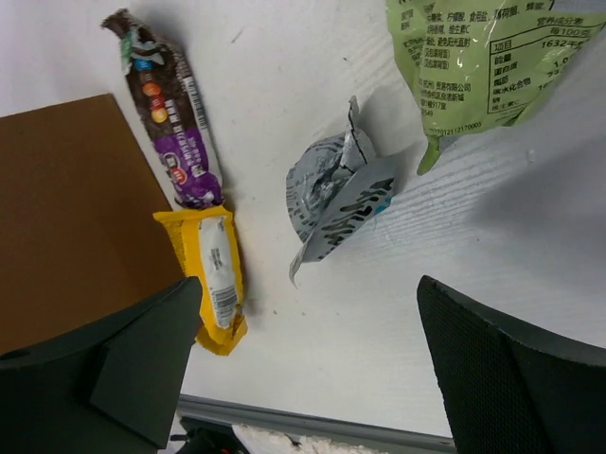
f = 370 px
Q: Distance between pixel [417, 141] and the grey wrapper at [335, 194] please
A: ~0.041 m
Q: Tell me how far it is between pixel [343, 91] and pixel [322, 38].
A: ~0.024 m
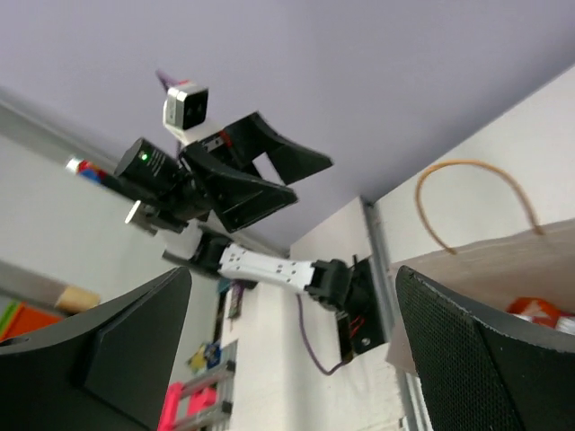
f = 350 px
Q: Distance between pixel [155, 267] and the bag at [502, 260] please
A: ~2.331 m
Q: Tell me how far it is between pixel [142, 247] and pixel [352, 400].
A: ~2.073 m
